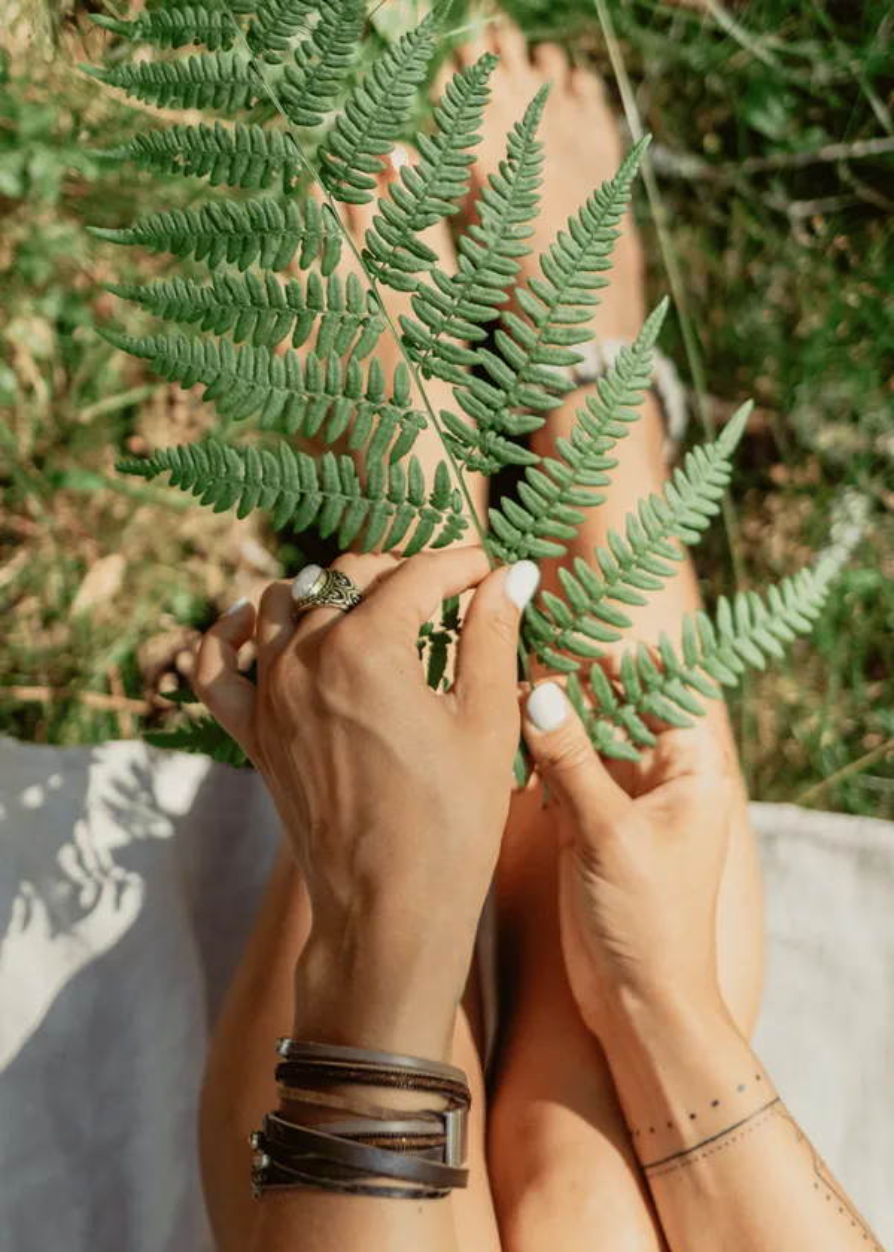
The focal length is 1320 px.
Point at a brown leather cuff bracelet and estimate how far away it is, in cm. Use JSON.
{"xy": [368, 1130], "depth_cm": 41.7}
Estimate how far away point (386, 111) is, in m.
0.407
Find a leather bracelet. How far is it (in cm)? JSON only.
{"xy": [355, 1155], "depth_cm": 41.5}
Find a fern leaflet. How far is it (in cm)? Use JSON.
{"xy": [316, 492], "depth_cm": 42.0}
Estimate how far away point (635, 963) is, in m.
0.524
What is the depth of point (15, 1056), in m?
0.617
